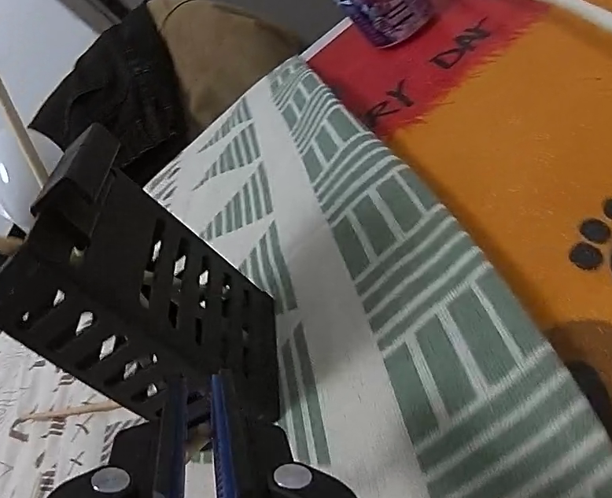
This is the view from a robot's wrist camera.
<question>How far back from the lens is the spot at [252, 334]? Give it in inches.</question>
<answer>8.2 inches</answer>
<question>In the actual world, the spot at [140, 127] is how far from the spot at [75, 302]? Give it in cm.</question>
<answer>48.0 centimeters</answer>
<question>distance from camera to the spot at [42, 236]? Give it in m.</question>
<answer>0.133 meters</answer>
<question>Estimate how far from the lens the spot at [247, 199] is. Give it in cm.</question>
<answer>33.5 centimeters</answer>
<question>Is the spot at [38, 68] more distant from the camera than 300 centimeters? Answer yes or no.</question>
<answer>no</answer>
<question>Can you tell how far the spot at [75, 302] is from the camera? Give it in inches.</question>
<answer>5.6 inches</answer>
